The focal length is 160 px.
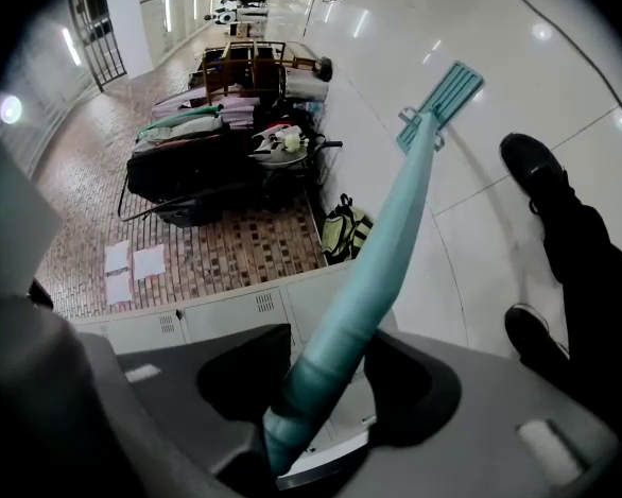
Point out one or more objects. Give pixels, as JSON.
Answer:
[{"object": "handle", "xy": [369, 268]}]

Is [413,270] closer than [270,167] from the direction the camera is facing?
Yes

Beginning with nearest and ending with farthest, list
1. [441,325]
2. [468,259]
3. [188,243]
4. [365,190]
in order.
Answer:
1. [468,259]
2. [441,325]
3. [365,190]
4. [188,243]

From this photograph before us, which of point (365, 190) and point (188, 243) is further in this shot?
point (188, 243)

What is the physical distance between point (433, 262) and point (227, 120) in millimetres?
1693

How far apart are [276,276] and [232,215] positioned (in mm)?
535

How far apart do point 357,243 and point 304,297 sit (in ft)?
1.102

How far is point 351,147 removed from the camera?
0.740 meters

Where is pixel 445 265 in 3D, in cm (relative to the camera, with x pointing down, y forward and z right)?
(5.5, 41.7, 43.1)

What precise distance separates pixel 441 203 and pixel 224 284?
1.159 metres

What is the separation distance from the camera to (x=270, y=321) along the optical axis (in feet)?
1.962

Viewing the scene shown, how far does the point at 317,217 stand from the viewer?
1.207 metres

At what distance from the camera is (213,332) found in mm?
543

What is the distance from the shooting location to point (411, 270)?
564 mm

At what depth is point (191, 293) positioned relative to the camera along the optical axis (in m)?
0.890

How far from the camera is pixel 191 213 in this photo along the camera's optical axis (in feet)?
2.373

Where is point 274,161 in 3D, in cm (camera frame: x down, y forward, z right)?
(-53.2, 91.0, -23.0)

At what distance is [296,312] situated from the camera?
630mm
